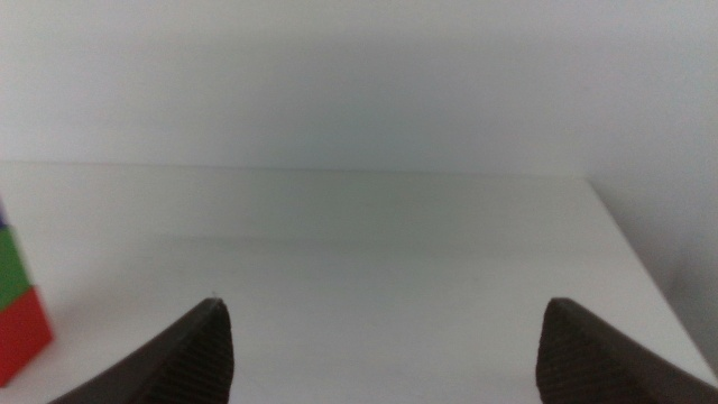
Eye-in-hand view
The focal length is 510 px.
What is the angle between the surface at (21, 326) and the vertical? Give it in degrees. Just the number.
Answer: 14
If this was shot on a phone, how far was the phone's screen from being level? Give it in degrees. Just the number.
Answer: 61
